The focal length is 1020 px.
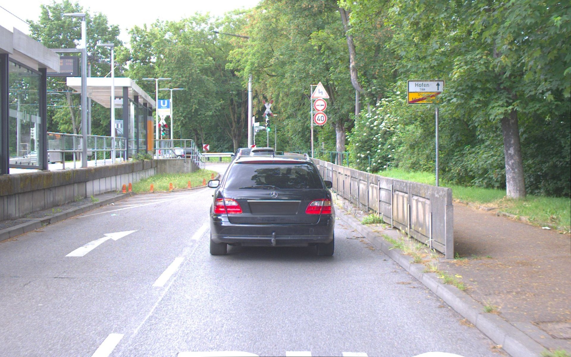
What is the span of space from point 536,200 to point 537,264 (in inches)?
402

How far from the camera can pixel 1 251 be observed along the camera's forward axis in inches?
591

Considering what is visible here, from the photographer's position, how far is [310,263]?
13765mm

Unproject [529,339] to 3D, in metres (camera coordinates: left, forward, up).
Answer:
(-1.91, 7.90, -1.27)

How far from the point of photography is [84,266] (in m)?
13.5

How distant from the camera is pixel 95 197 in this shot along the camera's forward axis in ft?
91.3

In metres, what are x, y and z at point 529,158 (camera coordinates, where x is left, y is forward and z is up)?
(-5.42, 22.48, 0.35)

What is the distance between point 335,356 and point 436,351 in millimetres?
842

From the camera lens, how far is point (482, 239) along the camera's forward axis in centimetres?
1612

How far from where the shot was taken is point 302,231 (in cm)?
1335

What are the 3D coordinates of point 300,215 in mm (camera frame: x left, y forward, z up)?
(-220, 13358, -532)

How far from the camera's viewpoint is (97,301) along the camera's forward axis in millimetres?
10389

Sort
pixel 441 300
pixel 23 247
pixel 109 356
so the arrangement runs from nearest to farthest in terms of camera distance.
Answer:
pixel 109 356
pixel 441 300
pixel 23 247

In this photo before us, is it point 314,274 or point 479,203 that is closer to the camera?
point 314,274

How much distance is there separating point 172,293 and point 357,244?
671cm

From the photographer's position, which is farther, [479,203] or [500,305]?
[479,203]

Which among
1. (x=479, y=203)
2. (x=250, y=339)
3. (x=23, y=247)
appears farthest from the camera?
(x=479, y=203)

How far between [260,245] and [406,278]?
2.01m

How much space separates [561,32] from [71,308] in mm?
6808

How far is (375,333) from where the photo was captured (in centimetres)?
887

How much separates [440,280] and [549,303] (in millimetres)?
2019

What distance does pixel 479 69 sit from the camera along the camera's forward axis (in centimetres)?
2169
